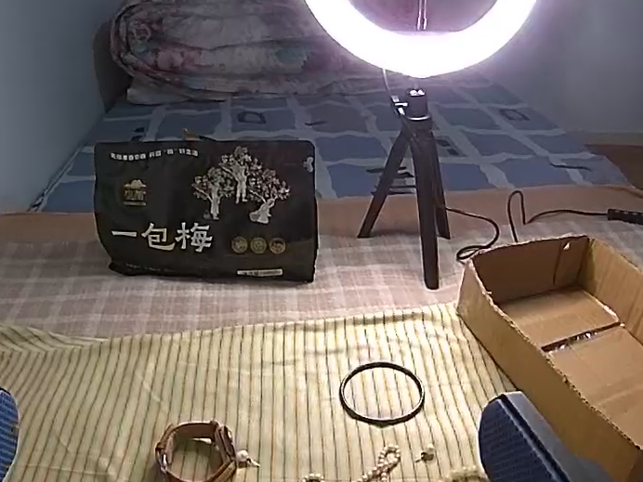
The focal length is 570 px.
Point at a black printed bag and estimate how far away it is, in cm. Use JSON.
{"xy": [196, 209], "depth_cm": 59.2}
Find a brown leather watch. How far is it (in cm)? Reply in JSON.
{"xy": [212, 435], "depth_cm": 40.4}
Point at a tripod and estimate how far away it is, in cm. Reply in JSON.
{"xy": [418, 137], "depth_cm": 57.0}
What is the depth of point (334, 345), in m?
0.500
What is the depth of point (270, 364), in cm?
48.4
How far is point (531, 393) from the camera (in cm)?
39.8
